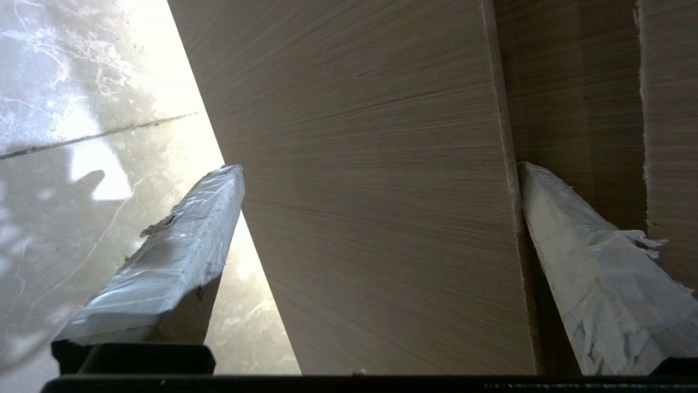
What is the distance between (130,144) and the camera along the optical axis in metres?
0.449

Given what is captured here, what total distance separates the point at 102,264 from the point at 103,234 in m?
0.038

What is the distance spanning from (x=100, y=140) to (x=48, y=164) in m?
0.058

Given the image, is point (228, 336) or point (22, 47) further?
point (228, 336)

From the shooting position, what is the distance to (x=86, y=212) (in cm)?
42.9

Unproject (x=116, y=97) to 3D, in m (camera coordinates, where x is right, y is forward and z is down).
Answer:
(-0.287, 0.438, -0.124)

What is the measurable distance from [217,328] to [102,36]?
0.418 m

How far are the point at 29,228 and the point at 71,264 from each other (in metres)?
0.058

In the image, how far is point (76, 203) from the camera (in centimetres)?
42.3

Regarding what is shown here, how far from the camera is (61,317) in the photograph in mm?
422

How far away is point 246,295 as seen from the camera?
553 millimetres

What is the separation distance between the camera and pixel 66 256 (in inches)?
16.56

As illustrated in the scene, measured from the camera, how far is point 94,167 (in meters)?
0.430

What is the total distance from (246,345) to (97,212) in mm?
290

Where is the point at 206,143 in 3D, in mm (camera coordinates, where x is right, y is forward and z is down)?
(-201, 504, -76)

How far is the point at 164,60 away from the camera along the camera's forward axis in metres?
0.464

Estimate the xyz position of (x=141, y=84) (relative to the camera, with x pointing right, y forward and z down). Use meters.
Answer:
(-0.264, 0.452, -0.144)

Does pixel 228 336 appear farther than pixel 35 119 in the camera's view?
Yes

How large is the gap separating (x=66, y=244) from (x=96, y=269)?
0.045 meters

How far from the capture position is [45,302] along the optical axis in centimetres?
41.3
